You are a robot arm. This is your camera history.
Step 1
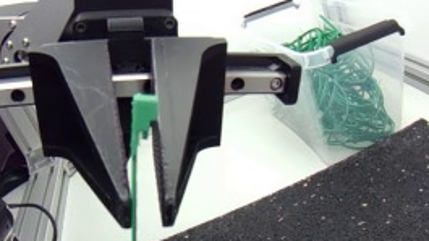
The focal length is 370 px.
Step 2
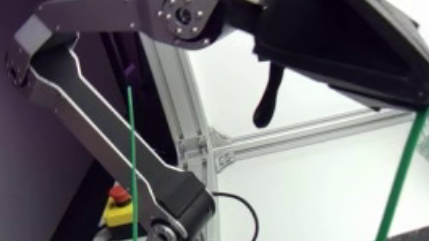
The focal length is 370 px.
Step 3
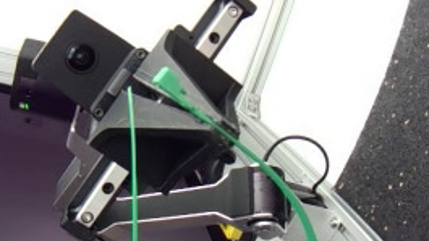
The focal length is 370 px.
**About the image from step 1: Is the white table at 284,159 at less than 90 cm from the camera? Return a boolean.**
True

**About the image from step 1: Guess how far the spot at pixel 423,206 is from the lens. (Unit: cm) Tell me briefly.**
The camera sees the spot at pixel 423,206 at a depth of 36.3 cm.

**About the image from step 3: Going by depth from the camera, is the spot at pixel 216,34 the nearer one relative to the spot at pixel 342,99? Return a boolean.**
True

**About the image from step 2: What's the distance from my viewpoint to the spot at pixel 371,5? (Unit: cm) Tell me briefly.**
The distance between the lens and the spot at pixel 371,5 is 11.0 cm.

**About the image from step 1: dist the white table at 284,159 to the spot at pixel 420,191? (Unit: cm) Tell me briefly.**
From the white table at 284,159 to the spot at pixel 420,191 it is 22.1 cm.

